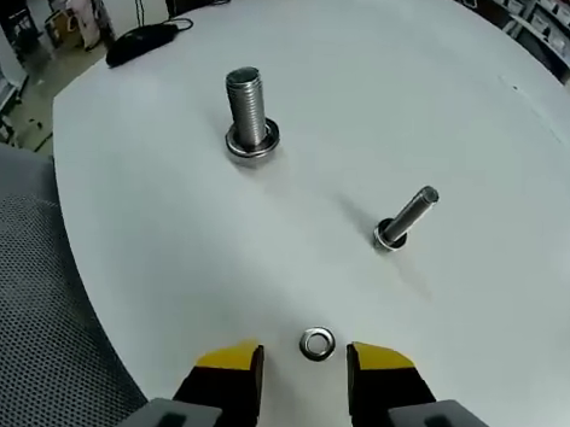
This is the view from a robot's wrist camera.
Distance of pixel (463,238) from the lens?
149 millimeters.
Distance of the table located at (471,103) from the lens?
218 millimeters.
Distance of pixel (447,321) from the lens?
126 millimeters.
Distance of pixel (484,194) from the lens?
165 millimeters.
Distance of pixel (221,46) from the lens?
251 millimeters.
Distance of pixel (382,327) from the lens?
127 millimeters.
